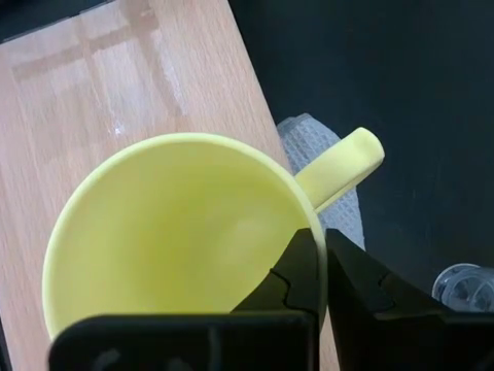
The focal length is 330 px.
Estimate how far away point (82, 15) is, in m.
0.227
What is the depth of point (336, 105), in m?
0.350
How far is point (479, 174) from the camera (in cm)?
32.6
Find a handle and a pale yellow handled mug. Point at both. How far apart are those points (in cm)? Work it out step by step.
Handle: at (350, 160), depth ≈ 11.4 cm
Pale yellow handled mug: at (182, 216), depth ≈ 13.6 cm
Offset across the image ≈ 6.8 cm
Depth offset = 13.6 - 11.4 = 2.2 cm
Distance = √(offset across the image² + depth offset²) = √(6.8² + 2.2²) = 7.1 cm
